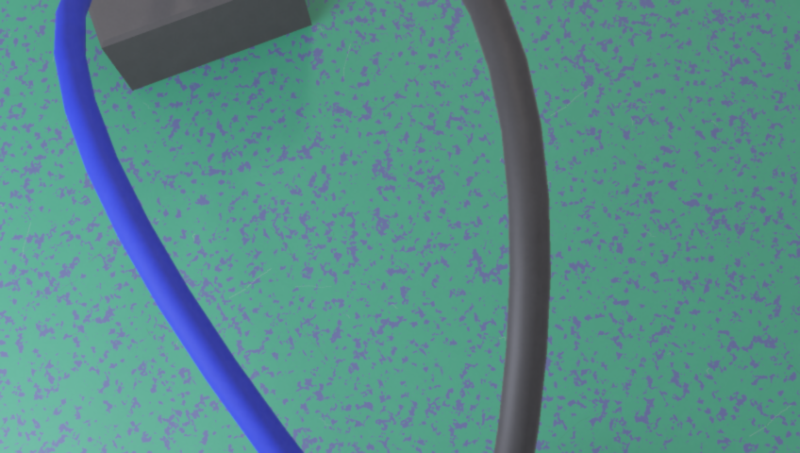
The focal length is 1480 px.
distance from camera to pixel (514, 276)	362 mm
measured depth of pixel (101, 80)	675 mm
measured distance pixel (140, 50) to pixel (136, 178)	65 mm
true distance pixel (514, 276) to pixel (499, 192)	298 mm
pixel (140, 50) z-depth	630 mm
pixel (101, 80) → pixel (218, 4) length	90 mm
